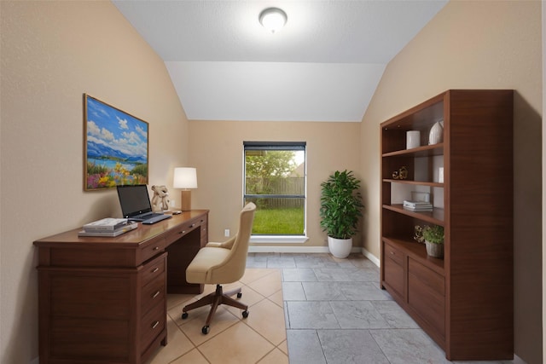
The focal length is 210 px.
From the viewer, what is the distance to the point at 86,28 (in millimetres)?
1671

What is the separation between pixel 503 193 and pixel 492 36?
45.8 inches

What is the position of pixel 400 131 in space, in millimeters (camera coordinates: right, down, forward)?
(1508, -595, 2535)

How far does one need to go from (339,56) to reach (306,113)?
1066 mm

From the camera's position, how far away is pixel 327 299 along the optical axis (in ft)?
7.58

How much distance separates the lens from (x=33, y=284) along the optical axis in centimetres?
132

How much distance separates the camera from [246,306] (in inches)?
77.9

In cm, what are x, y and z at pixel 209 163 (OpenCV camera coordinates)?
(-113, -33, 380)

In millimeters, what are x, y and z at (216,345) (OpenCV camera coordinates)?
(-440, 1270, 1663)

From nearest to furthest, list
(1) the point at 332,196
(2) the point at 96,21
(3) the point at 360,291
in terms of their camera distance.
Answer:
(2) the point at 96,21, (3) the point at 360,291, (1) the point at 332,196

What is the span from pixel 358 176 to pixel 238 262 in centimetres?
279

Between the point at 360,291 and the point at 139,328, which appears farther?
the point at 360,291

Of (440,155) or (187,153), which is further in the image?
(187,153)

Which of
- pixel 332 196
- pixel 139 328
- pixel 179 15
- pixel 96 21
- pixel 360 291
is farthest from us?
pixel 332 196

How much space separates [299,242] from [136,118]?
301cm

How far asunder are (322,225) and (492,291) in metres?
2.24

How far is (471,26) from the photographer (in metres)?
1.74

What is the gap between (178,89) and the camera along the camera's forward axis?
330 centimetres

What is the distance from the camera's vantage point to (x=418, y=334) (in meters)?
1.79

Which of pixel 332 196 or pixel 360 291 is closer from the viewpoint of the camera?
pixel 360 291

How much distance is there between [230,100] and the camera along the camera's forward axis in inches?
136

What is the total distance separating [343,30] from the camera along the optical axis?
7.41ft

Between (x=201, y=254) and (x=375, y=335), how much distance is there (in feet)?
5.53
